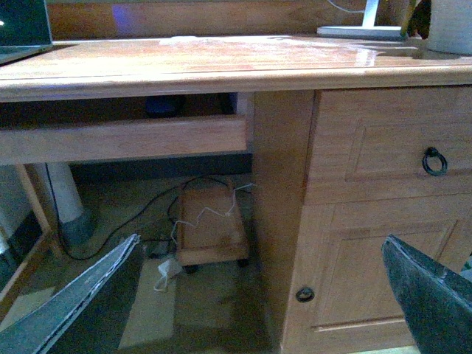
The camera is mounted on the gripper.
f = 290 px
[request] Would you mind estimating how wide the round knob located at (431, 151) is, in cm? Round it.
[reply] ~4 cm.
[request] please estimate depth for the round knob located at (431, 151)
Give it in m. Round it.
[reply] ~0.46 m.
